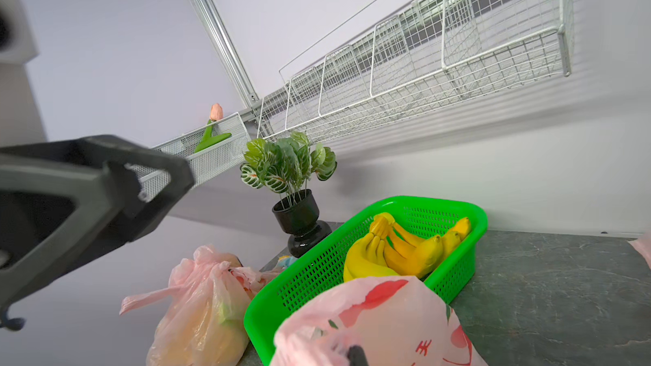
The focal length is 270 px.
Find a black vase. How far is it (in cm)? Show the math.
Pixel: (297, 217)
Endpoints: (284, 231), (319, 213)
Size in the image = sqrt((319 - 284)^2 + (231 - 213)^2) = 39 px
Real size: about 7.8 cm
Distance from the camera = focal length * real size / size in the image = 270 * 7.8 / 39 = 54.0 cm
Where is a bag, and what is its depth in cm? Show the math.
Pixel: (199, 344)
Endpoints: (176, 266), (239, 359)
Size in the image = sqrt((239 - 176)^2 + (359 - 266)^2) = 112 px
Real size: about 19.0 cm
Distance from the camera = focal length * real size / size in the image = 270 * 19.0 / 112 = 45.8 cm
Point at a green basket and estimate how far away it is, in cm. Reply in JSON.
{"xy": [427, 217], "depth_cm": 51.4}
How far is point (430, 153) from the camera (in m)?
0.558
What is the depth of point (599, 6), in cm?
32.2
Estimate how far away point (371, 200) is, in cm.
72.6
